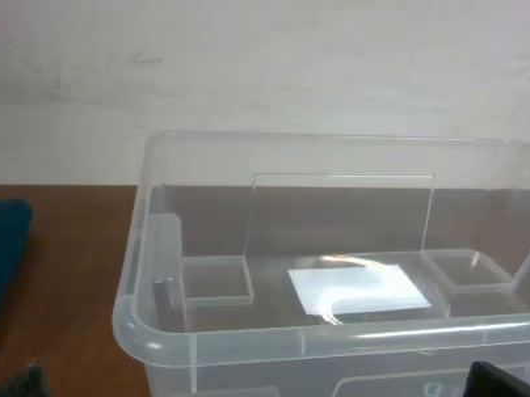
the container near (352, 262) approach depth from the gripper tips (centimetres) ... 33
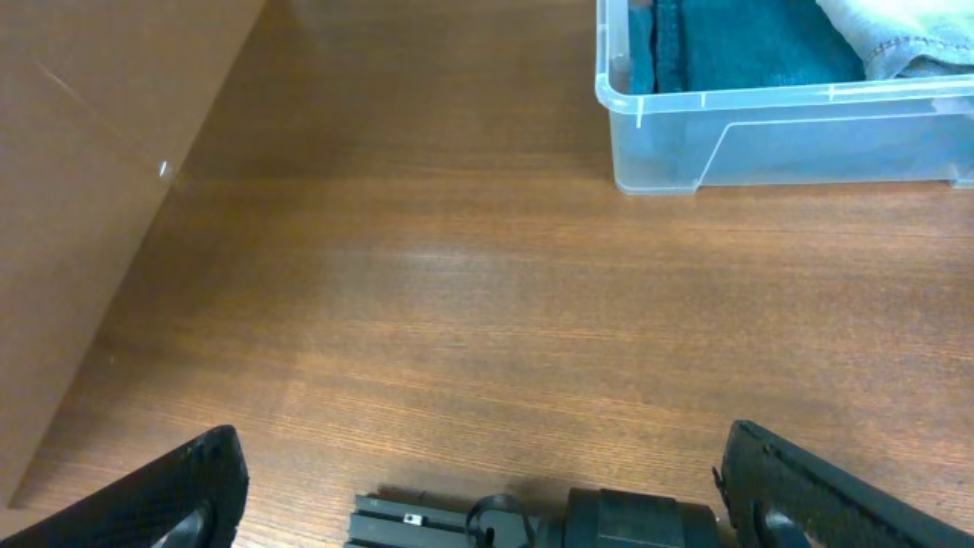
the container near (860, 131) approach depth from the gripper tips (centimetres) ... 31
